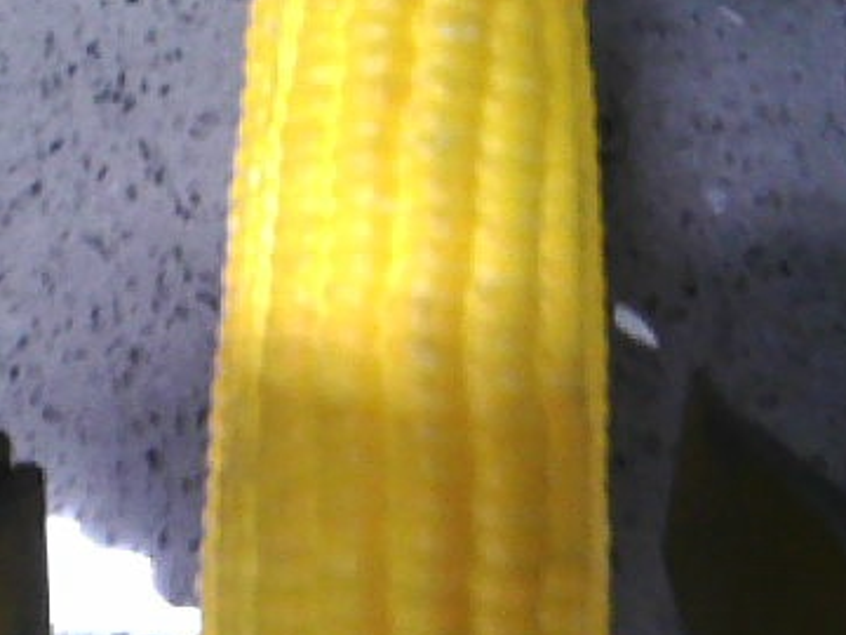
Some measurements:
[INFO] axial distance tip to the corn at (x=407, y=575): 0.7 cm
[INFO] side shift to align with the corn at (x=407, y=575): 0.6 cm right
